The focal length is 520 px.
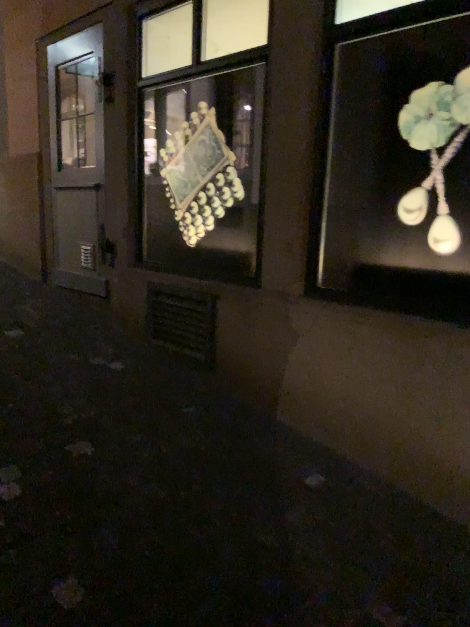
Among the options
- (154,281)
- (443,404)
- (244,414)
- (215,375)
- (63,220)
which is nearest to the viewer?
(443,404)

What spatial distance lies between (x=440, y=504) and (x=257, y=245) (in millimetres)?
1477

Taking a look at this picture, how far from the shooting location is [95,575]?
1.59 m

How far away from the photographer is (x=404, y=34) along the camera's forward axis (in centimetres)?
212

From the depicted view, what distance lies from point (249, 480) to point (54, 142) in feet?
11.1

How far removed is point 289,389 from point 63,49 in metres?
3.26

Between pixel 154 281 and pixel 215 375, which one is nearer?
pixel 215 375

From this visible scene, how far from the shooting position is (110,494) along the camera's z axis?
1952 millimetres

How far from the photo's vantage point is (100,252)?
13.0ft

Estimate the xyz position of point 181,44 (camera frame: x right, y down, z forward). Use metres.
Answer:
(-0.32, -1.57, 3.09)

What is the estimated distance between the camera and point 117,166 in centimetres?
369

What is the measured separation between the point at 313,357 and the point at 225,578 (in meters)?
1.12

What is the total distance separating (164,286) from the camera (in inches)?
129

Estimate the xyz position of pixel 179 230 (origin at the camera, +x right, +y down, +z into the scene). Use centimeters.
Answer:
(-35, -48, 324)

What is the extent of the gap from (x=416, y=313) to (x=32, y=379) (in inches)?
79.2

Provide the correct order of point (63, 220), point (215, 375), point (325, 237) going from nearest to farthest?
point (325, 237)
point (215, 375)
point (63, 220)

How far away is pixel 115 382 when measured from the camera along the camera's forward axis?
115 inches

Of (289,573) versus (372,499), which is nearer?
(289,573)

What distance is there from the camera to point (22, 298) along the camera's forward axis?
414cm

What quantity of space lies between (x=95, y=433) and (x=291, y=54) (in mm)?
1991

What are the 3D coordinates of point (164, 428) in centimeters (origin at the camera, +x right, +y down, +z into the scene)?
(-34, 58, 248)

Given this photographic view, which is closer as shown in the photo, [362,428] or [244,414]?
[362,428]

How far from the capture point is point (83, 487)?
6.50ft
